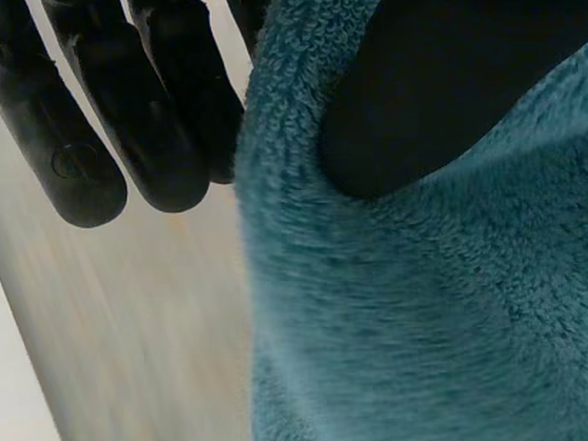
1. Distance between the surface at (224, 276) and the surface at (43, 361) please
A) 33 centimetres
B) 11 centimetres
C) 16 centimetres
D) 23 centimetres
D
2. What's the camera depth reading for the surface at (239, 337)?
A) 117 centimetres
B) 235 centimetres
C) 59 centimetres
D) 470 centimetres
C
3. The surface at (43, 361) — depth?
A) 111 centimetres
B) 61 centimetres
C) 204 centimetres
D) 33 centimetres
B
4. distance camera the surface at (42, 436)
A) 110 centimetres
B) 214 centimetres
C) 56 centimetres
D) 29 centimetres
C
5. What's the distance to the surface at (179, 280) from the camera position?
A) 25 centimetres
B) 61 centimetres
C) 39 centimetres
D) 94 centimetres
B
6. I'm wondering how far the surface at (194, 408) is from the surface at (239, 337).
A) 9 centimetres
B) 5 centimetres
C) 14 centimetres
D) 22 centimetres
A
